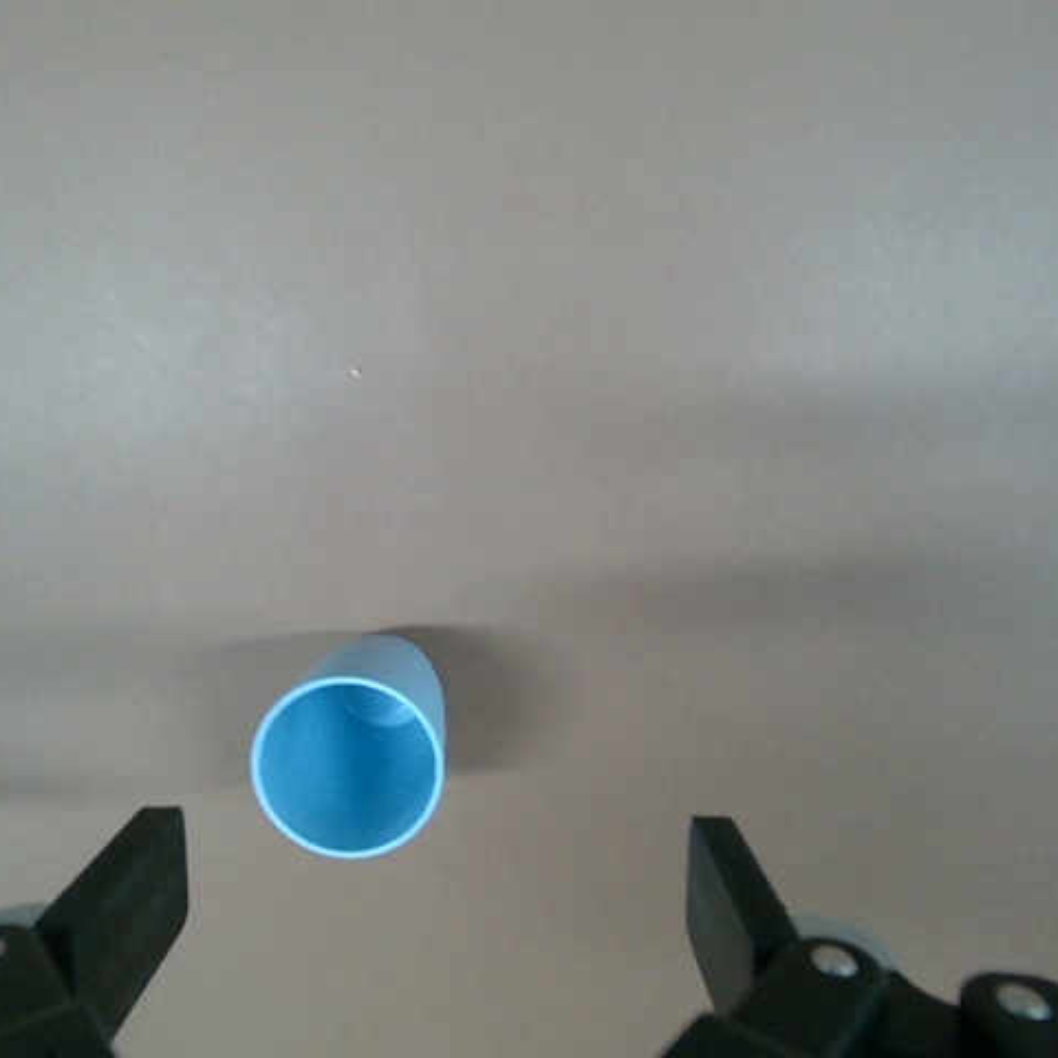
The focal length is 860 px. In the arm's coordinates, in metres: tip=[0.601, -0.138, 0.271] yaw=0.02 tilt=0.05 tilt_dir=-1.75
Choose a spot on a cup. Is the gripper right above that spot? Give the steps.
Cup: pixel (351, 765)
Spot straight below the gripper: (478, 583)
Offset right in the image ≈ -0.063 m
Offset up in the image ≈ -0.085 m
Image right, in the arm's axes = (cos(yaw), sin(yaw)) = (cos(0.02), sin(0.02)) = (1.000, 0.020)
Image up, in the arm's axes = (-sin(yaw), cos(yaw)) = (-0.020, 1.000)
Move = offset right · image right + offset up · image up = -0.063 · (1.000, 0.020) + (-0.085) · (-0.020, 1.000) = (-0.061, -0.086) m
Target = tip + move = (0.601, -0.138) + (-0.061, -0.086) = (0.540, -0.224) m
Length of the move = √((-0.061)² + (-0.086)²) = 0.105 m
Lined up (within 0.02 m)? 0.105 ≥ 0.02, so no
